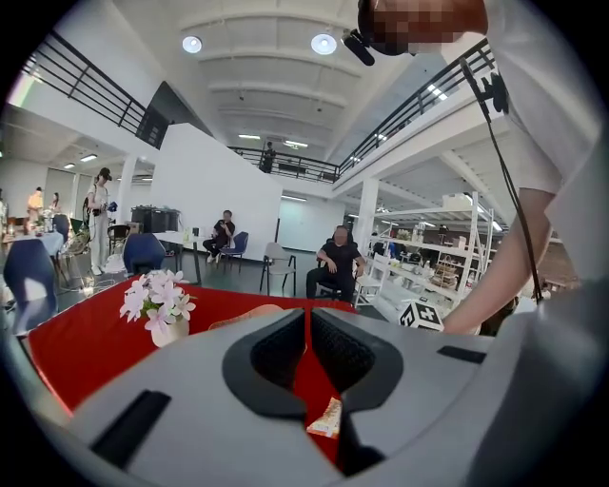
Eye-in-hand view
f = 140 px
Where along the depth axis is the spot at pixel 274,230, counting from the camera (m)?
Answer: 3.6
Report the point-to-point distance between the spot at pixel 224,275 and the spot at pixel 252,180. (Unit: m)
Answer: 2.3
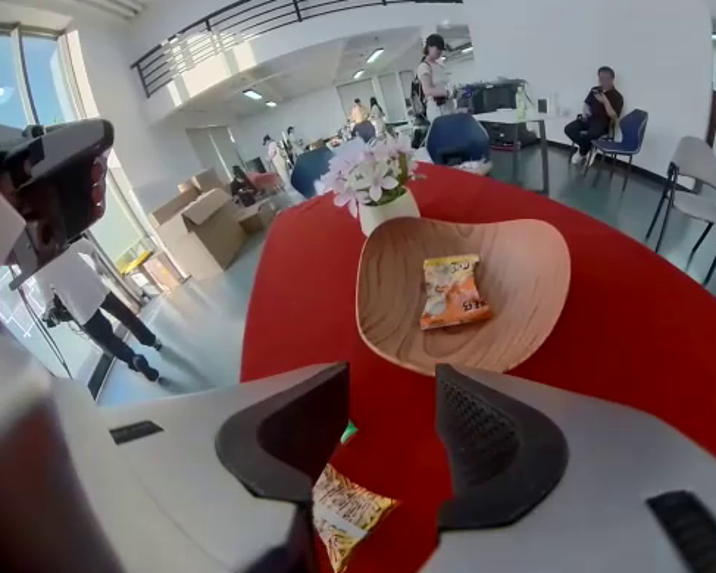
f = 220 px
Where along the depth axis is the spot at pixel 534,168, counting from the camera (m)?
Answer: 1.9
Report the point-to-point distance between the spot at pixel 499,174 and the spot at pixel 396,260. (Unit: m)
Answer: 2.6
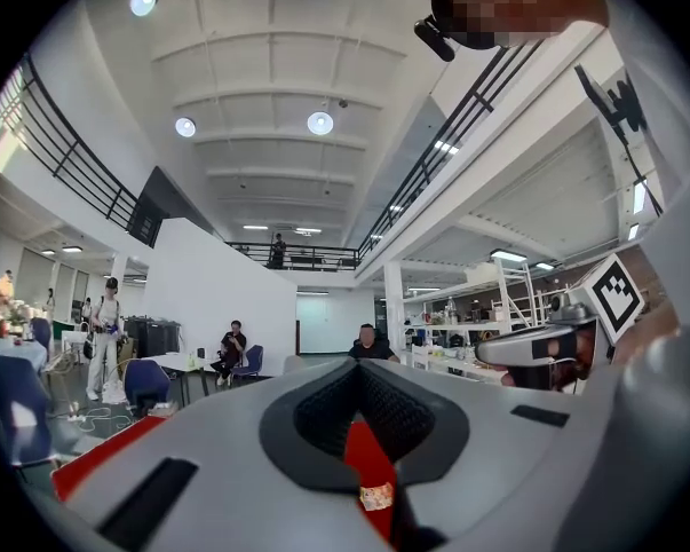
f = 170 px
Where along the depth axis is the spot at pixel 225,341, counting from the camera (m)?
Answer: 2.8
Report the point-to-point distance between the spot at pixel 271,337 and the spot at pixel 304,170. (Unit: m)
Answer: 5.4
